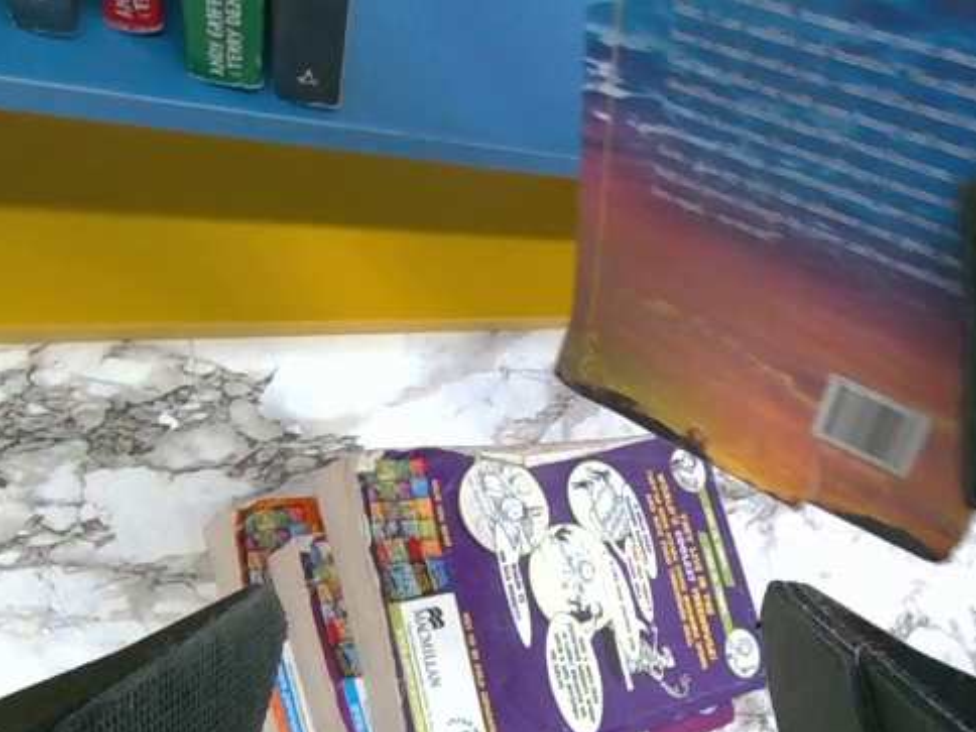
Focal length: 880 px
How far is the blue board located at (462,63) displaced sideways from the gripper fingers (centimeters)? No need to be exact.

left 3 cm

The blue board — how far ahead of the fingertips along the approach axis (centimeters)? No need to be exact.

27 cm

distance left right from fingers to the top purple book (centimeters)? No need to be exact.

right 1 cm

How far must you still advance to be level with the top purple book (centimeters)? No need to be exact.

12 cm

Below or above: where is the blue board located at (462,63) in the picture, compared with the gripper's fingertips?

above

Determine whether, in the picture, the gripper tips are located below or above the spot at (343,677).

above

